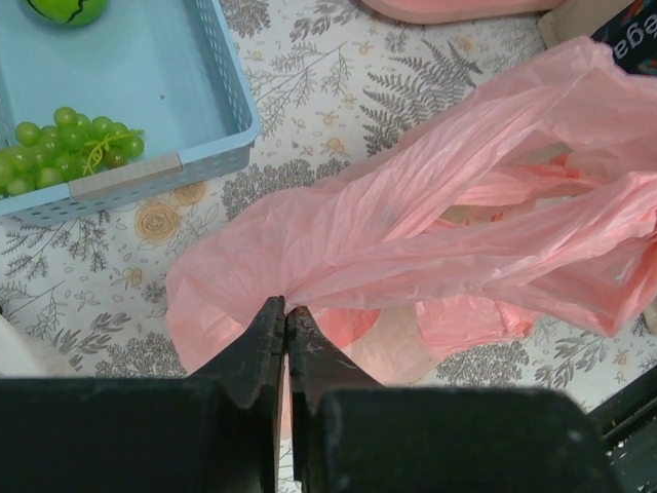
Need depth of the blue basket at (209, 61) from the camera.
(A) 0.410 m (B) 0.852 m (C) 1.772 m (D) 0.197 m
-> (A) 0.410 m
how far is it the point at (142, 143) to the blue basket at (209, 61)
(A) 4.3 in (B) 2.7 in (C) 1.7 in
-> (A) 4.3 in
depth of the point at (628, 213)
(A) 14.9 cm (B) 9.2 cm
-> (A) 14.9 cm
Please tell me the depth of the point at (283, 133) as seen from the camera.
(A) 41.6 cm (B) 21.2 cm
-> (A) 41.6 cm
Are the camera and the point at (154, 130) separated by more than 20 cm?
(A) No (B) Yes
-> (B) Yes
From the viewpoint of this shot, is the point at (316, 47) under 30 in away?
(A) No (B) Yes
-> (B) Yes
